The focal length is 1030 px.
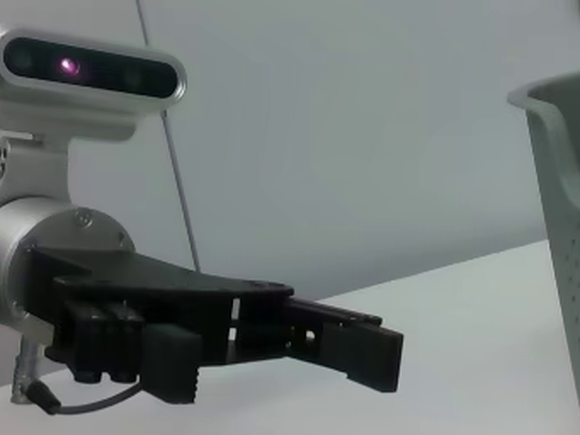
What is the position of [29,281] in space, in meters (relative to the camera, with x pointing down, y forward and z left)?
(0.026, 0.435, 0.108)

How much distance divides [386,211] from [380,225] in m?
0.013

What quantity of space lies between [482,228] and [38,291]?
54.7 centimetres

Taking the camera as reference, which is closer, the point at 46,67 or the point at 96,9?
the point at 46,67

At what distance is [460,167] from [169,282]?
0.524 m

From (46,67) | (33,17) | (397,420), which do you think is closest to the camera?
(46,67)

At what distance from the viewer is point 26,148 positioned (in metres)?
0.474

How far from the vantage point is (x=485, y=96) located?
868 millimetres

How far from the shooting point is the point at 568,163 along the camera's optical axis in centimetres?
42.9

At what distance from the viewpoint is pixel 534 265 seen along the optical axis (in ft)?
2.683

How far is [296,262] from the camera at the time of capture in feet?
2.927

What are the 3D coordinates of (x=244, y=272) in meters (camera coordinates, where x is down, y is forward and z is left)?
(0.047, 0.890, 0.039)

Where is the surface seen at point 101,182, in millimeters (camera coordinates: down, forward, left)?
(-29, 853, 155)

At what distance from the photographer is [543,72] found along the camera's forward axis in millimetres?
866

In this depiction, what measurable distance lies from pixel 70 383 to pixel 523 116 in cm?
43.0

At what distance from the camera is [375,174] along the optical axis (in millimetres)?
878

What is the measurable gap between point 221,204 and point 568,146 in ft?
1.554

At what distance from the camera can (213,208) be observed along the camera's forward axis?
2.858 feet

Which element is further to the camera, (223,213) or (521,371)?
(223,213)

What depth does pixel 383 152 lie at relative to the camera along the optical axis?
873 mm

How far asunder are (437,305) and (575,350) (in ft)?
0.948

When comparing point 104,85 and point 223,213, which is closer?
point 104,85

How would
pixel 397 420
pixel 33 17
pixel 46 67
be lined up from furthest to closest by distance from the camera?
pixel 33 17 → pixel 397 420 → pixel 46 67
